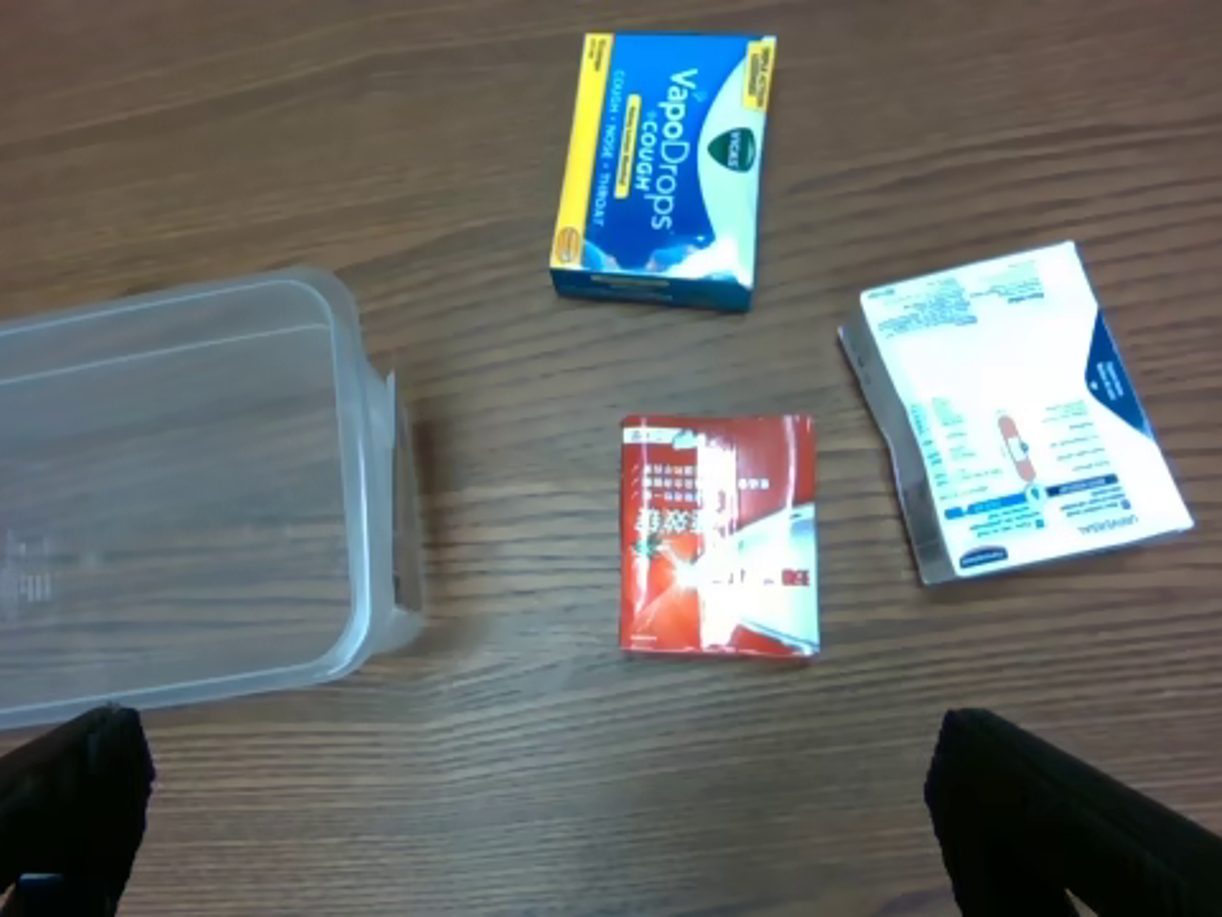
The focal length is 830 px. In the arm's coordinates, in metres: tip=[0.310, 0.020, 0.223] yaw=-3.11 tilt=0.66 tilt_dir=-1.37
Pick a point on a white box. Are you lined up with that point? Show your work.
White box: pixel (1014, 413)
Spot straight below the gripper: (605, 675)
Error right in the image ≈ 0.144 m
Error up in the image ≈ 0.090 m
Image right, in the arm's axes = (cos(yaw), sin(yaw)) = (cos(-3.11), sin(-3.11)) = (-1.000, -0.032)
Image up, in the arm's axes = (-sin(yaw), cos(yaw)) = (0.032, -1.000)
Move = error right × image right + error up × image up = 0.144 × (-1.000, -0.032) + 0.090 × (0.032, -1.000) = (-0.141, -0.095) m
Goal = tip + move = (0.310, 0.020) + (-0.141, -0.095) = (0.169, -0.075) m
Distance to move = √((-0.141)² + (-0.095)²) = 0.170 m
Lined up (within 0.02 m)? 0.170 ≥ 0.02, so no
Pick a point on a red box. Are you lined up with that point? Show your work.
Red box: pixel (721, 536)
Spot straight below the gripper: (605, 675)
Error right in the image ≈ 0.044 m
Error up in the image ≈ 0.050 m
Image right, in the arm's axes = (cos(yaw), sin(yaw)) = (cos(-3.11), sin(-3.11)) = (-1.000, -0.032)
Image up, in the arm's axes = (-sin(yaw), cos(yaw)) = (0.032, -1.000)
Move = error right × image right + error up × image up = 0.044 × (-1.000, -0.032) + 0.050 × (0.032, -1.000) = (-0.042, -0.051) m
Goal = tip + move = (0.310, 0.020) + (-0.042, -0.051) = (0.268, -0.031) m
Distance to move = √((-0.042)² + (-0.051)²) = 0.066 m
Lined up (within 0.02 m)? 0.066 ≥ 0.02, so no
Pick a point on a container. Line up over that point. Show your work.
Container: pixel (105, 485)
Spot straight below the gripper: (605, 675)
Error right in the image ≈ -0.225 m
Error up in the image ≈ 0.080 m
Image right, in the arm's axes = (cos(yaw), sin(yaw)) = (cos(-3.11), sin(-3.11)) = (-1.000, -0.032)
Image up, in the arm's axes = (-sin(yaw), cos(yaw)) = (0.032, -1.000)
Move = error right × image right + error up × image up = -0.225 × (-1.000, -0.032) + 0.080 × (0.032, -1.000) = (0.228, -0.073) m
Goal = tip + move = (0.310, 0.020) + (0.228, -0.073) = (0.538, -0.053) m
Distance to move = √(0.228² + (-0.073)²) = 0.239 m
Already lined up (within 0.02 m)? 0.239 ≥ 0.02, so no
